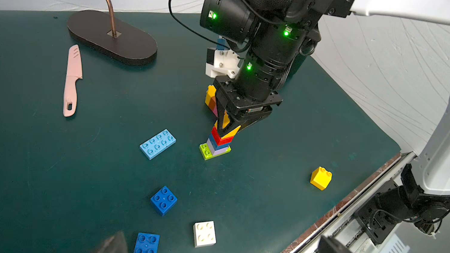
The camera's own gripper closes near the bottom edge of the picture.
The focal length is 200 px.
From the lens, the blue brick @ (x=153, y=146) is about 39.1 centimeters away.
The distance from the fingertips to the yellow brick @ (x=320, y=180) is 41.7 centimeters.
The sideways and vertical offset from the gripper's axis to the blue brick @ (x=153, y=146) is 13.1 centimeters left and 10.8 centimeters down.
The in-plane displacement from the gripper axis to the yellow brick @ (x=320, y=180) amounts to 21.9 centimeters right and 19.9 centimeters down.
